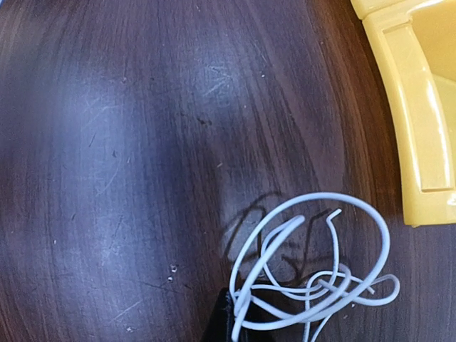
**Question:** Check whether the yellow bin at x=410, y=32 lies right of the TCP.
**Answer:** Yep

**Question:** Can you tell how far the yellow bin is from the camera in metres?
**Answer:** 0.092 m

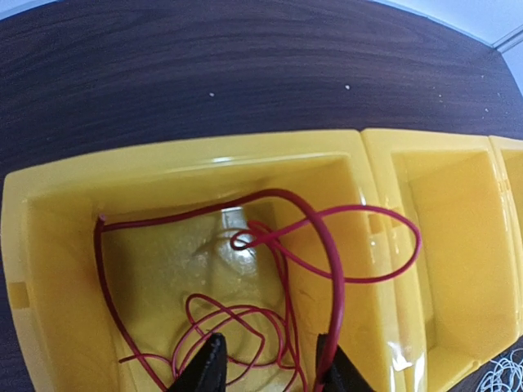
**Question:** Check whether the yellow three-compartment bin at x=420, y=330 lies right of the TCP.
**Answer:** Yep

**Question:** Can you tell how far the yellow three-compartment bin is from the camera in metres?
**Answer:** 0.087 m

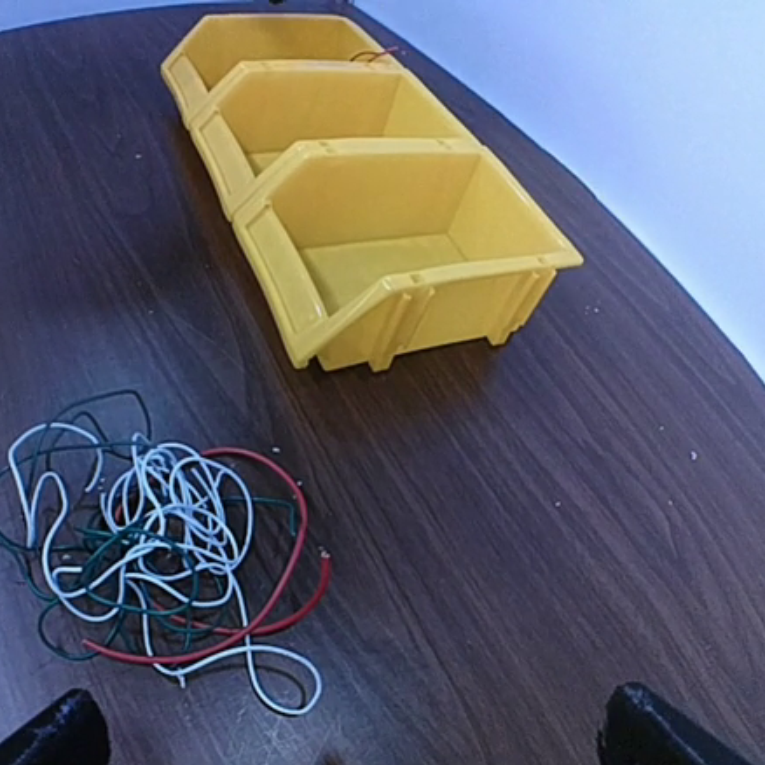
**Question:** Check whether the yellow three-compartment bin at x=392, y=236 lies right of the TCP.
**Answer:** Yep

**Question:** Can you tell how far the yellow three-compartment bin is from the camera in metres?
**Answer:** 0.411 m

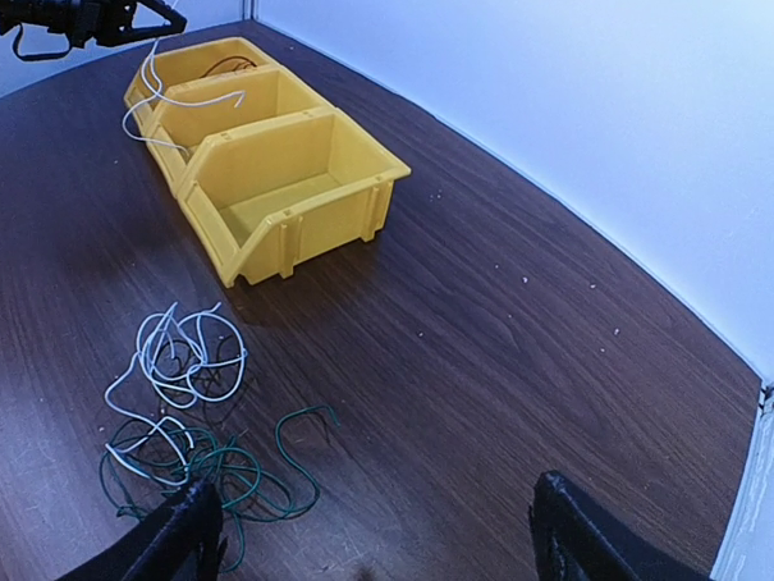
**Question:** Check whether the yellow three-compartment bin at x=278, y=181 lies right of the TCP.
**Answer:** Nope

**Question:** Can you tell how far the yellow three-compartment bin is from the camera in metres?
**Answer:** 0.436 m

